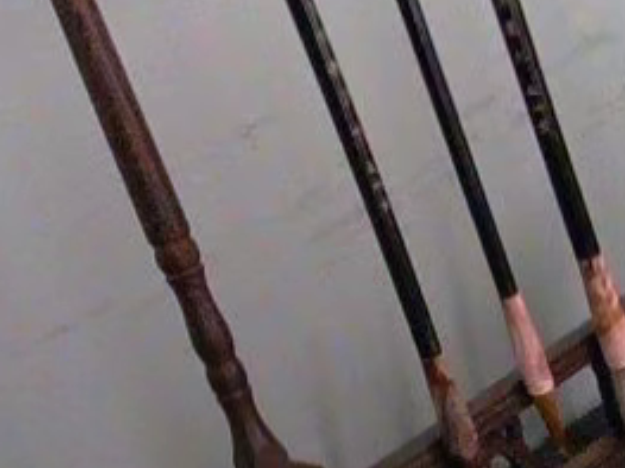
Is the separation between the spot at <428, 214> and the camera under 300 millimetres? Yes or no?
No.

Which is more close to camera, the spot at <253, 462> or the spot at <1, 108>?
The spot at <253, 462> is closest.

Distance, the spot at <545, 312> to the spot at <162, 348>? No need to be exact.
205 millimetres

Any idea how far the spot at <360, 108> is from the spot at <1, 108>? No need to be exact.
About 158 millimetres.

Depth-wise, how much farther is the spot at <545, 312> than the spot at <74, 310>? No need to be exact.
The spot at <545, 312> is 127 millimetres farther back.

